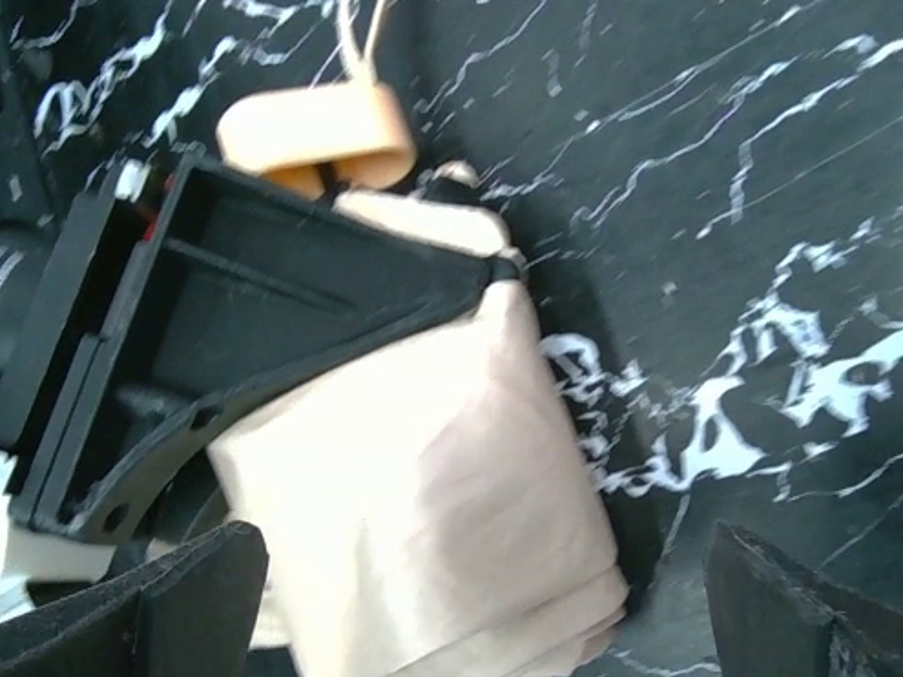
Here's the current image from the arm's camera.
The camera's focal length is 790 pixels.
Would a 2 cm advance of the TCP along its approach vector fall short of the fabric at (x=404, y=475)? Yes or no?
yes
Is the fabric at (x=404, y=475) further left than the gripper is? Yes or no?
yes
